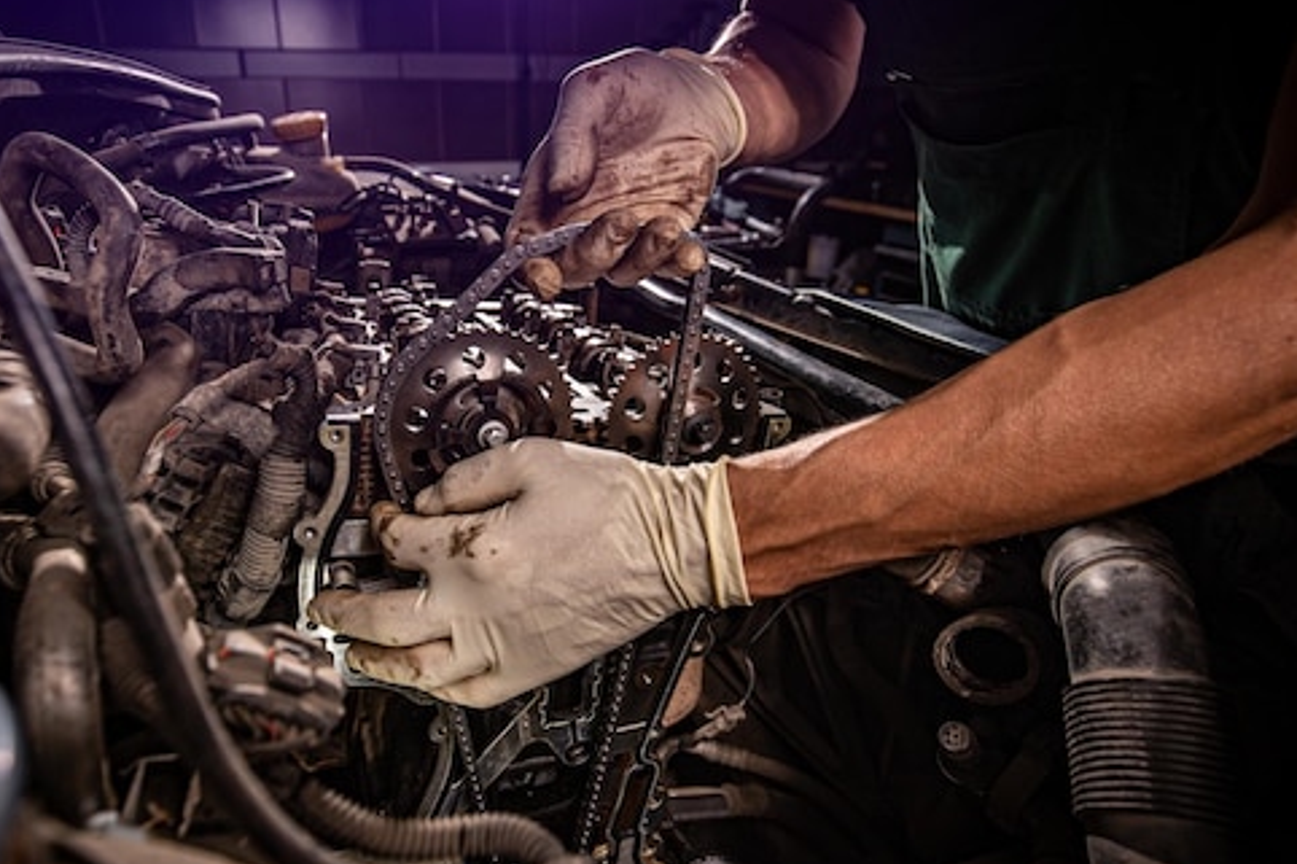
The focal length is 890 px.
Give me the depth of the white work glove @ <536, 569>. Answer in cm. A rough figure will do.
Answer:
48 centimetres from the camera.
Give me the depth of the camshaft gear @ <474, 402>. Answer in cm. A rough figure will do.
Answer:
50 centimetres from the camera.
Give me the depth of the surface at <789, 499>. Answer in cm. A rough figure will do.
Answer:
48 centimetres from the camera.
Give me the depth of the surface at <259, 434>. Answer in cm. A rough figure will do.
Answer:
50 centimetres from the camera.
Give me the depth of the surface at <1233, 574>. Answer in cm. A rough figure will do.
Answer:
50 centimetres from the camera.
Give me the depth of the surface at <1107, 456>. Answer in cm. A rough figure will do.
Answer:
44 centimetres from the camera.
